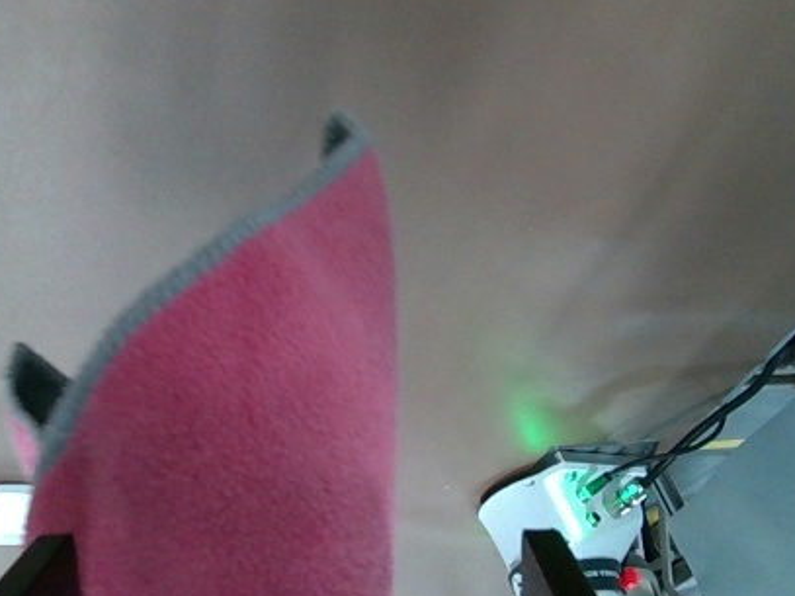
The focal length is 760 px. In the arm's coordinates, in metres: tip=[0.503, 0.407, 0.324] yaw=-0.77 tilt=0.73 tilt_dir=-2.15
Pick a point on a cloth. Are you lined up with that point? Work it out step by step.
Cloth: at (251, 460)
Going straight down, the gripper lands at: (299, 518)
Offset right in the image ≈ -0.008 m
Offset up in the image ≈ 0.007 m
Image right, in the arm's axes = (cos(yaw), sin(yaw)) = (cos(-0.77), sin(-0.77)) = (0.718, -0.696)
Image up, in the arm's axes = (-sin(yaw), cos(yaw)) = (0.696, 0.718)
Move = offset right · image right + offset up · image up = -0.008 · (0.718, -0.696) + 0.007 · (0.696, 0.718) = (-0.001, 0.011) m
New position = tip + move = (0.503, 0.407) + (-0.001, 0.011) = (0.502, 0.418) m
Distance to move = √((-0.001)² + 0.011²) = 0.011 m
Lined up (within 0.02 m)? 0.011 < 0.02, so yes
